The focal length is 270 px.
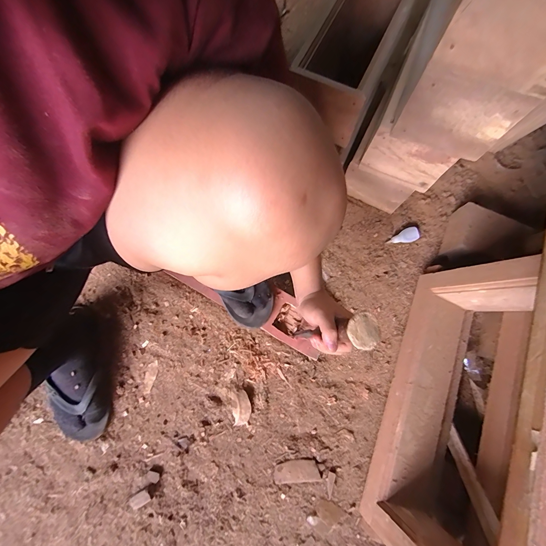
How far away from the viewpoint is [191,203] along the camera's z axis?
0.172 metres

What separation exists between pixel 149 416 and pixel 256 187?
61.5 centimetres

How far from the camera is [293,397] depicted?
1.957 feet

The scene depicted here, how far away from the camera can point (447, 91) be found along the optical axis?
0.360 m

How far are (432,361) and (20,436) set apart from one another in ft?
2.790

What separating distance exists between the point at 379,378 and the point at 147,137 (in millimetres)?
620

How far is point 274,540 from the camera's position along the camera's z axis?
527mm

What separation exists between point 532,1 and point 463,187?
501 millimetres

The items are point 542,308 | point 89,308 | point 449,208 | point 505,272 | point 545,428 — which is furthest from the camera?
point 449,208

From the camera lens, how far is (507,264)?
1.428 feet

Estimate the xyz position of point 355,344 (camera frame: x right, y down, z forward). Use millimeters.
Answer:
(101, 86, 334)

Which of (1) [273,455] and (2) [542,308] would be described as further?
(1) [273,455]

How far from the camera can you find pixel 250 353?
2.023ft

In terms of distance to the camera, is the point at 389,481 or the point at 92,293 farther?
the point at 92,293

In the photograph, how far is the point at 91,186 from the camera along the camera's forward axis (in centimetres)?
20.4

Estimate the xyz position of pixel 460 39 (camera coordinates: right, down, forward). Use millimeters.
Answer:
(209, -261, 307)

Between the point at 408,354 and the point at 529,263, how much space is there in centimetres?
26.2

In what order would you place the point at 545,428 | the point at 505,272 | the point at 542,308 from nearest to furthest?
1. the point at 545,428
2. the point at 542,308
3. the point at 505,272

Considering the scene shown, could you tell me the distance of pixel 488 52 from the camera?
0.306 meters

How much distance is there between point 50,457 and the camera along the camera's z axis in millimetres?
560

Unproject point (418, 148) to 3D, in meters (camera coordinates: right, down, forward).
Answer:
(0.253, -0.216, 0.477)

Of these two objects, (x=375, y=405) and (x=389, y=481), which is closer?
(x=389, y=481)

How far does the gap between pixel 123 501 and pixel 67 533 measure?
0.111 metres
